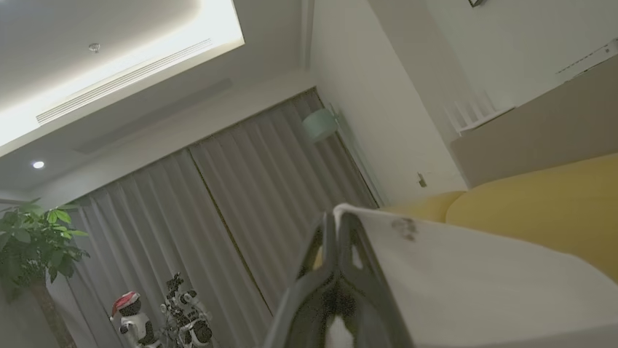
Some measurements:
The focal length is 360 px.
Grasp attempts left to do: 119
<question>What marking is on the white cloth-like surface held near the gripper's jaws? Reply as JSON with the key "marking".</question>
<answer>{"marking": "small brownish smudge"}</answer>
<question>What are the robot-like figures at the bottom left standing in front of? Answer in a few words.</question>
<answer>In front of the curtains</answer>
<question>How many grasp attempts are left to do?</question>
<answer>There are 119 grasp attempts left to do.</answer>
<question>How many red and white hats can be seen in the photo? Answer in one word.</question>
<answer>One</answer>
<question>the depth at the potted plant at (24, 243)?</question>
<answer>~275 cm.</answer>
